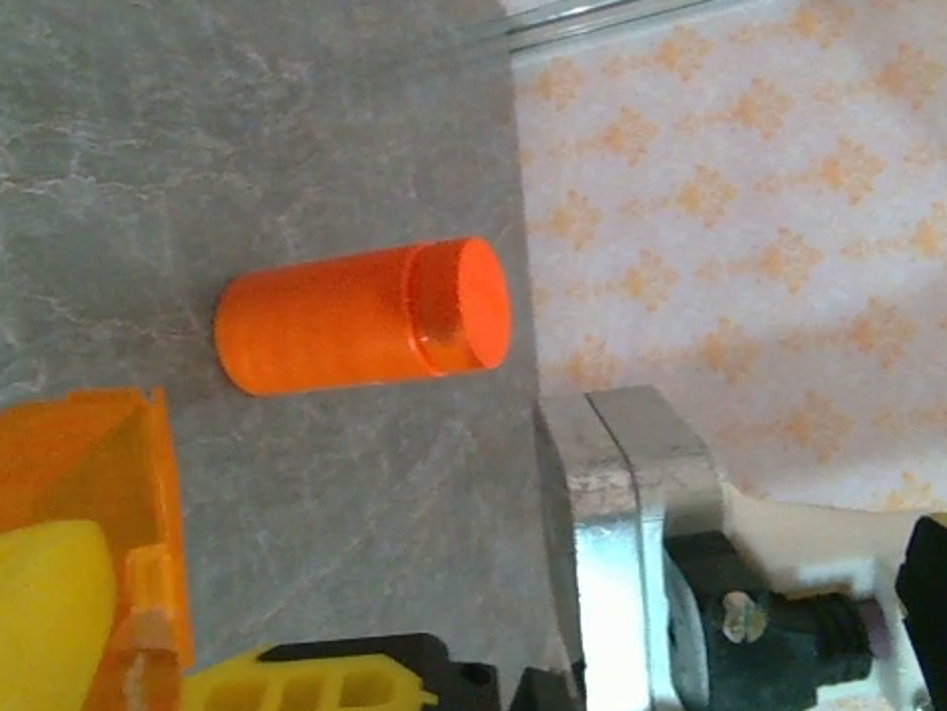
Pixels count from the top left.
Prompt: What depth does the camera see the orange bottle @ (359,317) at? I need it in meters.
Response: Around 0.292 meters

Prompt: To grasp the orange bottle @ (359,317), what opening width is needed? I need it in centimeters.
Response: Around 4.9 centimeters

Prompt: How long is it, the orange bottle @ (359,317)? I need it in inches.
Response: Around 4.7 inches

